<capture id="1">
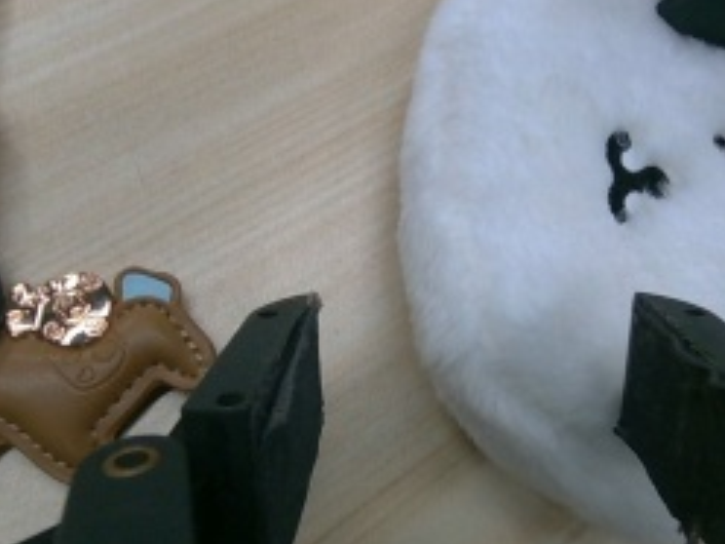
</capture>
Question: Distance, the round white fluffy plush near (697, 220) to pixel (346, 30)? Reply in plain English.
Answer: The distance is about 94 mm.

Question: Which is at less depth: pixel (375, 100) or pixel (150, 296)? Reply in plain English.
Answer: The nearer one is pixel (150, 296).

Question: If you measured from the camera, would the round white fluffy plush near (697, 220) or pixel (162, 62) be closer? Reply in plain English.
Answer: The round white fluffy plush near (697, 220) is closer.

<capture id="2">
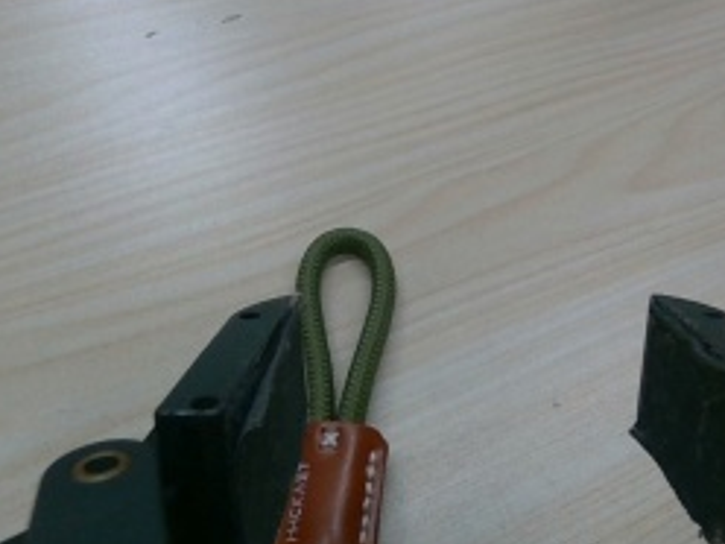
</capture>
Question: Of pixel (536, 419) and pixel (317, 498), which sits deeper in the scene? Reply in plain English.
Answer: Probably pixel (536, 419).

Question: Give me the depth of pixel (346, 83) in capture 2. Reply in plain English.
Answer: Somewhere near 247 mm.

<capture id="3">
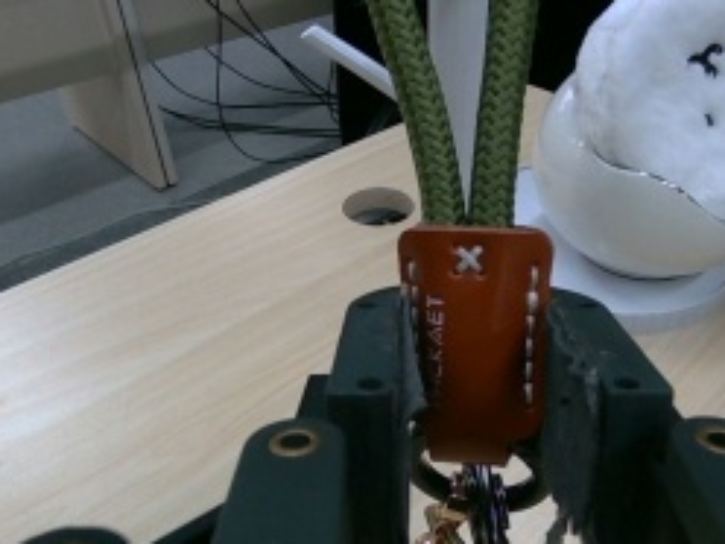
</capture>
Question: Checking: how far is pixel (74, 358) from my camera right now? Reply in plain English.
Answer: 339 mm or so.

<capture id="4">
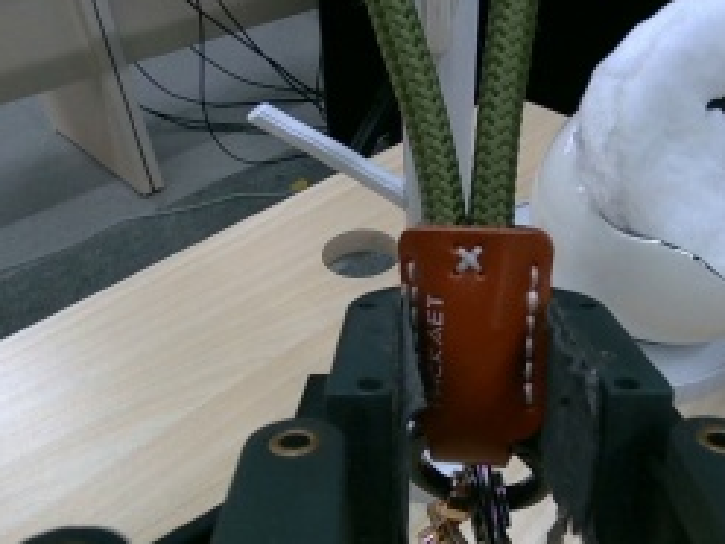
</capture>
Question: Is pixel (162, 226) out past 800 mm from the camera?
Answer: yes

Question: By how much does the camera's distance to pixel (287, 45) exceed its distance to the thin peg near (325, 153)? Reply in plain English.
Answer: 1896 mm behind.

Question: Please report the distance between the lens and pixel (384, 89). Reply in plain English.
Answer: 1440 mm.

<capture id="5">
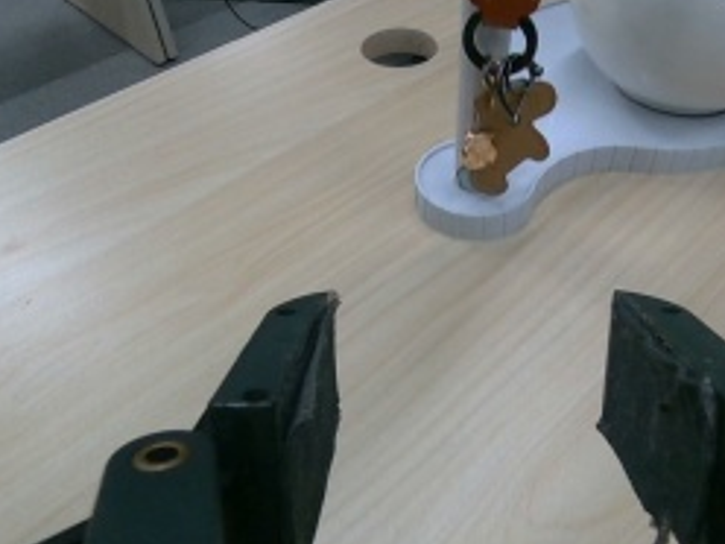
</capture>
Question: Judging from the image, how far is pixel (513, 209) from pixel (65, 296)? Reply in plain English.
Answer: I get 201 mm.

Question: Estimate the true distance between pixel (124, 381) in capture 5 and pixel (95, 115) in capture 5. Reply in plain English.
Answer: Straight line: 192 mm.

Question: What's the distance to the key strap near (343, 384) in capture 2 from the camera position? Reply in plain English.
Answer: Looks like 170 mm.

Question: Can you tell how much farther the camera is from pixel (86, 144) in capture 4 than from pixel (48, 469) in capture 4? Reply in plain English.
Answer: 1505 mm more distance.

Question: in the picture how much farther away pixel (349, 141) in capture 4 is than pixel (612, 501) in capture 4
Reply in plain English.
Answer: 1431 mm farther.

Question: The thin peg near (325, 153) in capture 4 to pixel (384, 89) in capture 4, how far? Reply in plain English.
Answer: approx 1304 mm

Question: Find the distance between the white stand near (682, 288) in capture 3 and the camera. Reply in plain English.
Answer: It's about 339 mm away.

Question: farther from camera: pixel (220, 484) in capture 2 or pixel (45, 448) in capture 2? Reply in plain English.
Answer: Pixel (45, 448) in capture 2 is more distant.

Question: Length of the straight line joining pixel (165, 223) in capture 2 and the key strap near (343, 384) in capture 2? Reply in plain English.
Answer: Just about 80 mm.

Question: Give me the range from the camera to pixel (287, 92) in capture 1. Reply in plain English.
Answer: About 151 mm.

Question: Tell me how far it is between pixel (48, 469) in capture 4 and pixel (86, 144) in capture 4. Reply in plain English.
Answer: That's roughly 1675 mm.

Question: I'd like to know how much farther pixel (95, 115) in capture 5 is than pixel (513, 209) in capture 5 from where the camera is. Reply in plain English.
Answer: 96 mm, approximately.

